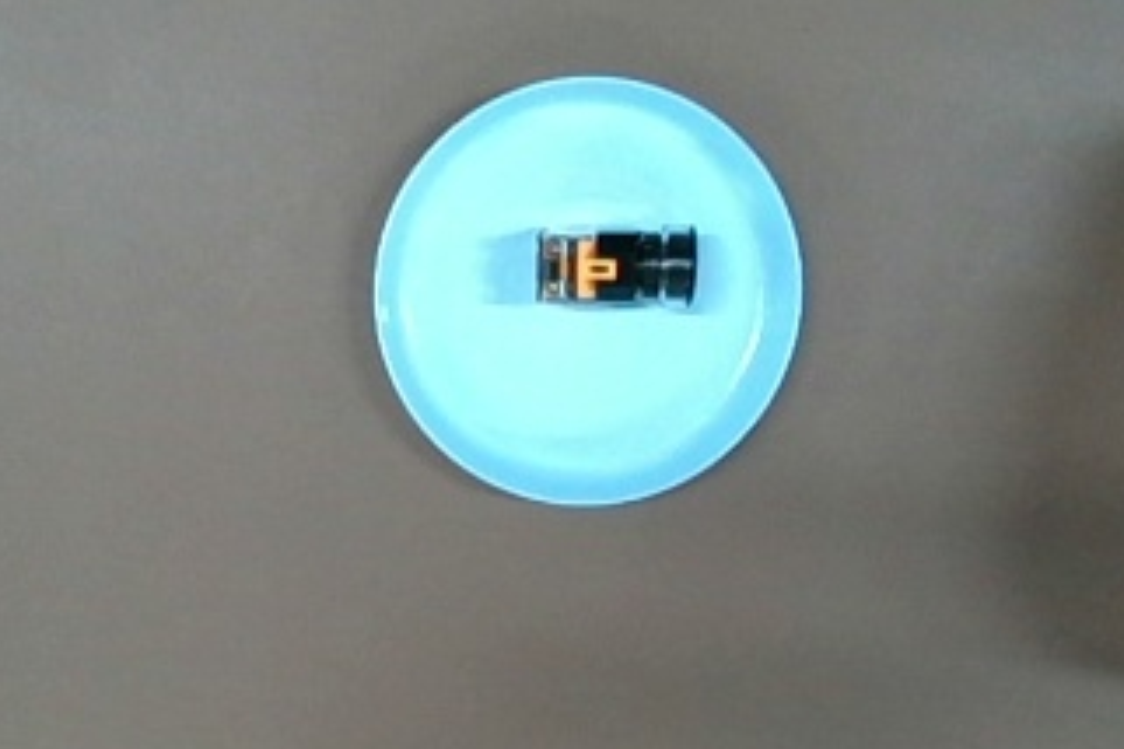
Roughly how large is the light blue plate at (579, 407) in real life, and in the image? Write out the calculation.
True size ≈ 18.7 cm
Opposite edges: (588, 78), (588, 505)
Apparent size = 505 − 78 = 427 px
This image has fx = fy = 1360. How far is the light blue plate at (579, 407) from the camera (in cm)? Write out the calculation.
Distance = focal length × true size / apparent size = 1360 × 18.7 / 427 = 59.6 cm
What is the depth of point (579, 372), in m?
0.611
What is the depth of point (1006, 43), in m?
0.596
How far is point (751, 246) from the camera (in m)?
0.597
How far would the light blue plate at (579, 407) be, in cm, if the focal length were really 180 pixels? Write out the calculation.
Distance = focal length × true size / apparent size = 180 × 18.7 / 427 = 7.9 cm
